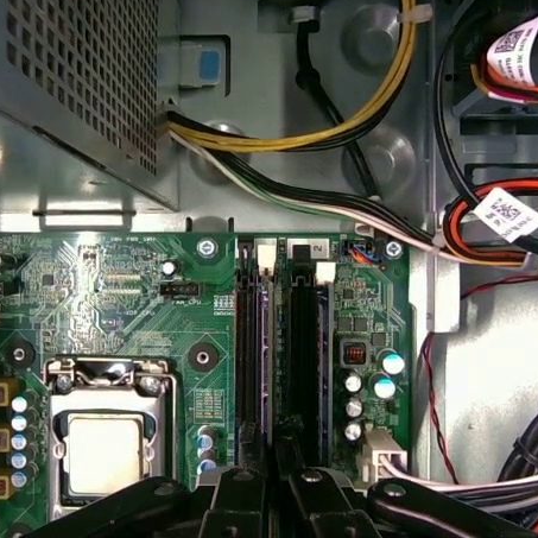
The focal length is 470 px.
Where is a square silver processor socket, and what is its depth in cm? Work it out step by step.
Pixel: (105, 455)
Opposite edges: (65, 455), (141, 455)
Size in pixels = 141 − 65 = 76 px
Physical size ≈ 3.0 cm
Depth = focal length × physical size ÷ size in pixels = 470 × 3.0 ÷ 76 = 18.6 cm
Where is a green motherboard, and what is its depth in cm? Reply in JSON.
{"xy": [97, 289], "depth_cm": 18.9}
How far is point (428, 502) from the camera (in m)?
0.090
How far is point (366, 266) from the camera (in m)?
0.183
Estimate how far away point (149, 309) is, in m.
0.187
